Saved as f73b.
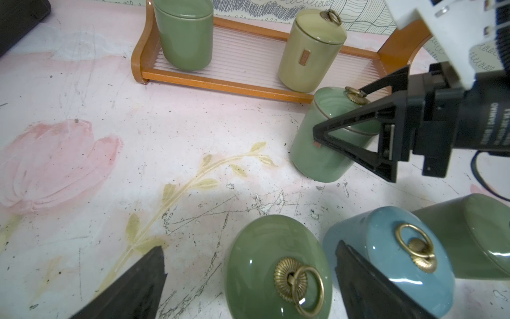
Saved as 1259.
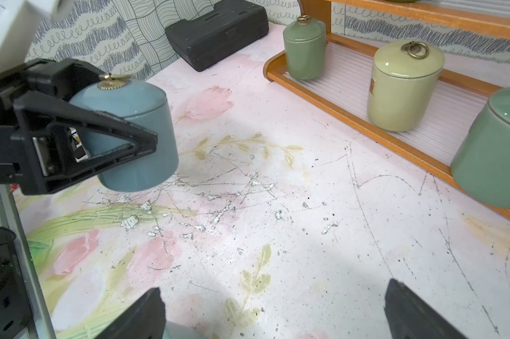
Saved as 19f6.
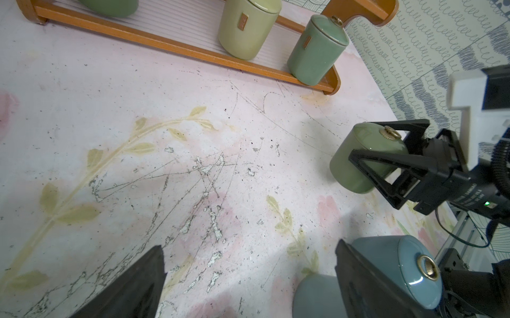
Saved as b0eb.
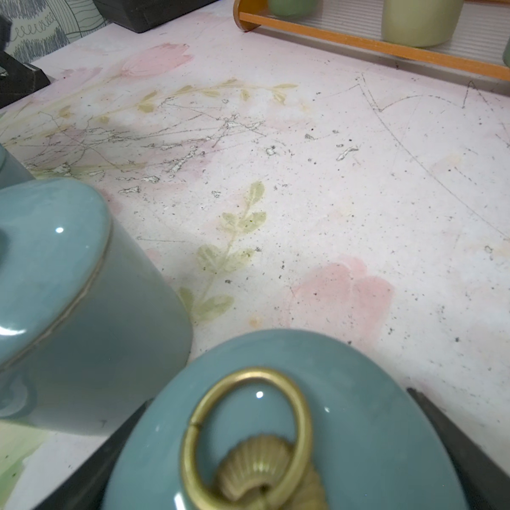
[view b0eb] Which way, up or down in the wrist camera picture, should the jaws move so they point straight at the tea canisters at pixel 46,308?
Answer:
Up
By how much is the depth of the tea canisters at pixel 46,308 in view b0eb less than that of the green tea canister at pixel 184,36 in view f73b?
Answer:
0.150 m
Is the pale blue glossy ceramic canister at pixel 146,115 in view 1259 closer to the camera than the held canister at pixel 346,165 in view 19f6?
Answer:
Yes
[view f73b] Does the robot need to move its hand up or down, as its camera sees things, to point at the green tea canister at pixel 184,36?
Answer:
Up
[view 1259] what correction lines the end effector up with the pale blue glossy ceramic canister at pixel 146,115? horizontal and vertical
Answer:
Left 0.105 m / up 0.039 m
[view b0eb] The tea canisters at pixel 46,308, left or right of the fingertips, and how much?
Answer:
Left 0.068 m
